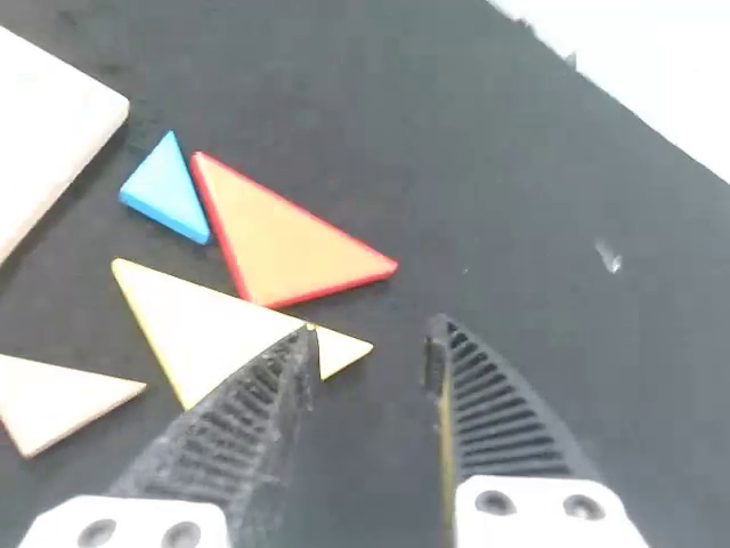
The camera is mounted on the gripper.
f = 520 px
[request] What depth would a depth sensor at the camera report for the spot at 541,373? Answer in a sentence.
[reply] The camera sees the spot at 541,373 at a depth of 242 mm.
[request] ok so the spot at 412,233 and the spot at 658,259, which one is further away from the camera in this shot
Answer in a sentence.
[reply] Comparing the spot at 658,259 and the spot at 412,233, the more distant object is the spot at 658,259.
[request] Tell me how far into the scene the spot at 295,33 sits, measured from the camera. Answer in a sentence.
[reply] The estimated depth of the spot at 295,33 from the camera is 265 mm.
